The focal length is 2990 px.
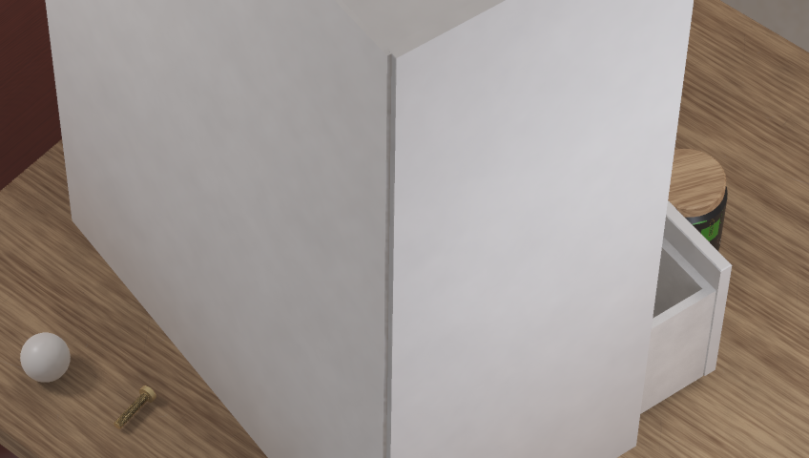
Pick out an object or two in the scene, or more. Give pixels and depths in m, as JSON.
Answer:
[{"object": "ball", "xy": [45, 357], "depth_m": 2.559}]

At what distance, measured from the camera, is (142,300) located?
263.3cm

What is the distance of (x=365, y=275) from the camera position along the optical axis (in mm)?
2152

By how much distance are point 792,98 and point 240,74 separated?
0.790 m

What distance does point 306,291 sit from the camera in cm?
227.2

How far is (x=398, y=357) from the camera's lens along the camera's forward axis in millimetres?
2201

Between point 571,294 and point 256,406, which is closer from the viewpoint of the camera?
point 571,294

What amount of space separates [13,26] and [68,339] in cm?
44.9

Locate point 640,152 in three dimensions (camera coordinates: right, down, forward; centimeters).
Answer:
(17.5, -5.7, 221.6)

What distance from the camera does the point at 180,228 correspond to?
2453 millimetres

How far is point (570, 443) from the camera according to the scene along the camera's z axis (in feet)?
8.119

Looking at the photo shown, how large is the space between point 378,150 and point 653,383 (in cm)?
59.3

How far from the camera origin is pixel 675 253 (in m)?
2.516

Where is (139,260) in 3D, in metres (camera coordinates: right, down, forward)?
(-0.229, 0.027, 2.586)

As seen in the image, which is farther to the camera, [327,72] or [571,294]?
[571,294]

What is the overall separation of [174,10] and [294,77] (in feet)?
0.578

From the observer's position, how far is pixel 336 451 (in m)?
2.388

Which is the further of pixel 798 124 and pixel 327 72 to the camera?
pixel 798 124
